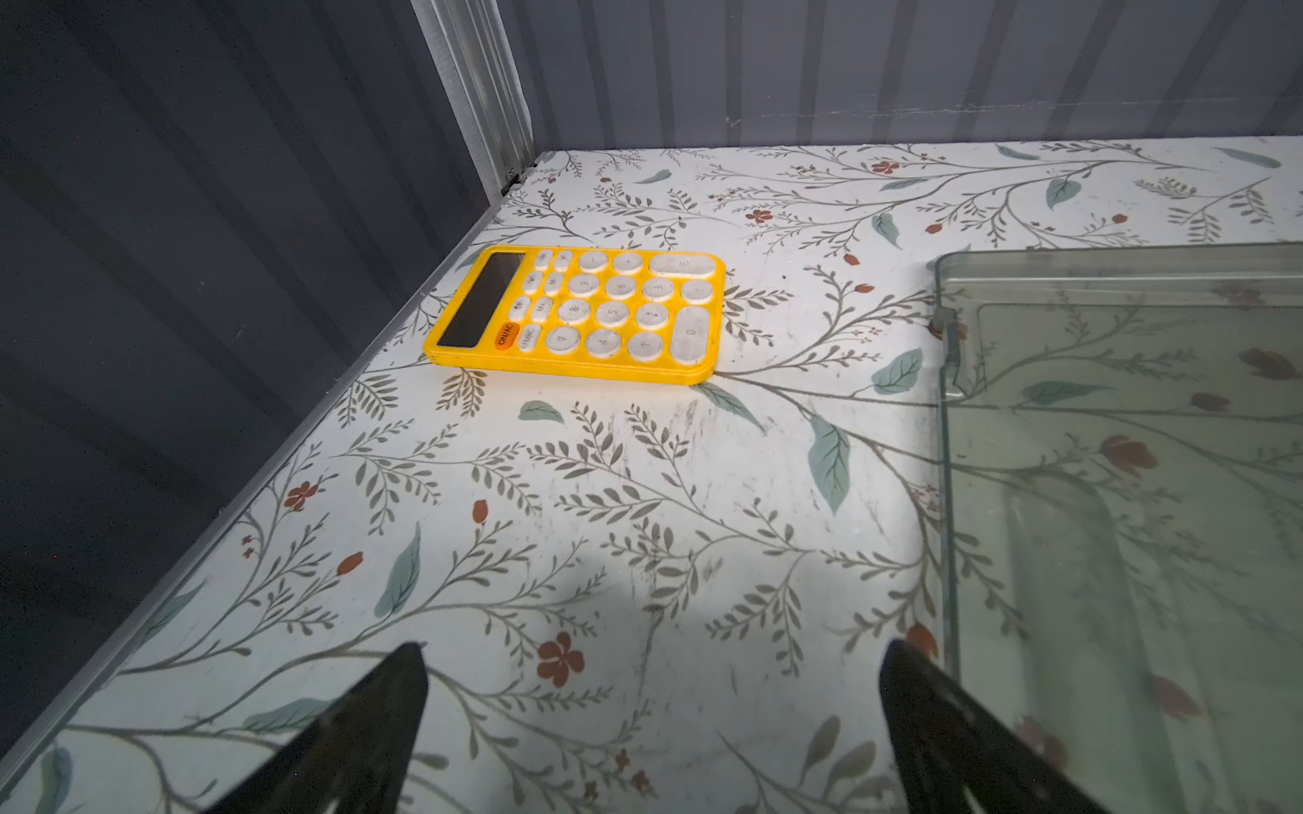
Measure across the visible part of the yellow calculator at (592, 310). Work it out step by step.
Physical span ≈ 14.0 cm
Endpoints: (451, 300), (721, 321)
Span in the image = √((721 − 451)² + (321 − 300)²) = 271 px
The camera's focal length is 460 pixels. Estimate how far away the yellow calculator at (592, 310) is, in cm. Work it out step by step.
Depth = focal length × physical span / span in the image = 460 × 14.0 / 271 = 23.8 cm
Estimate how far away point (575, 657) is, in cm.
14.3
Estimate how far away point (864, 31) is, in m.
0.32
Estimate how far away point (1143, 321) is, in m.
0.19
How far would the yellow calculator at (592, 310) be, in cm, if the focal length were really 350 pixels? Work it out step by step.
Depth = focal length × physical span / span in the image = 350 × 14.0 / 271 = 18.1 cm
